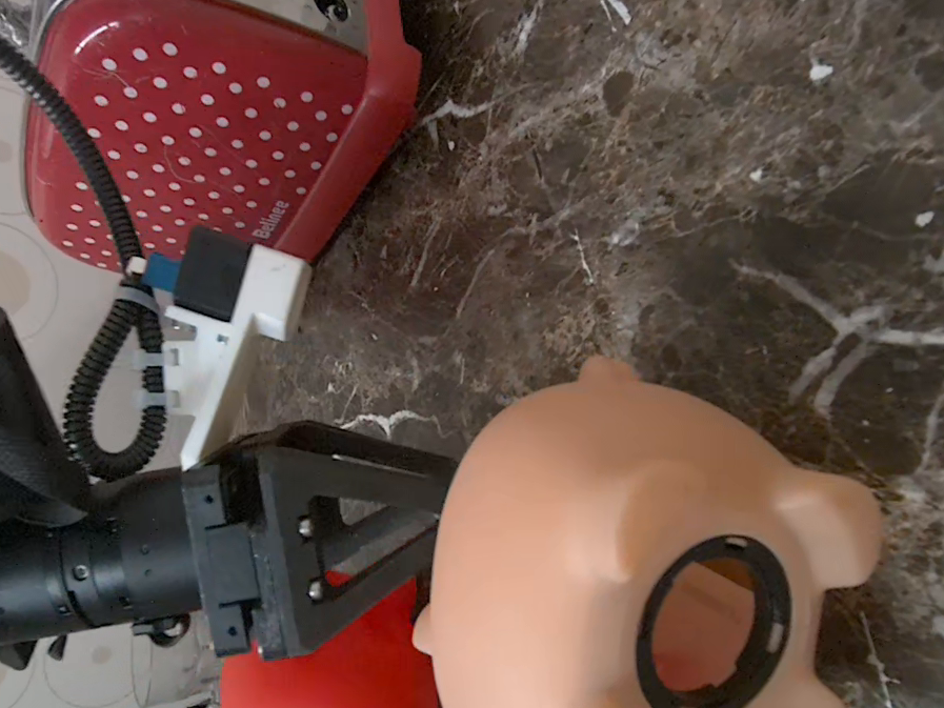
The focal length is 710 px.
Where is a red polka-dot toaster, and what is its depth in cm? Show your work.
Position in the image: (218, 39)
Endpoints: (36, 24), (401, 30)
Apparent size = sqrt((401 - 36)**2 + (30 - 24)**2) = 365 px
Real size ~ 18.3 cm
Distance from the camera = focal length * real size / apparent size = 710 * 18.3 / 365 = 35.6 cm
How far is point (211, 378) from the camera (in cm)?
28.1
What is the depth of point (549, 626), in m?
0.150
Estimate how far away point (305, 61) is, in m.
0.368
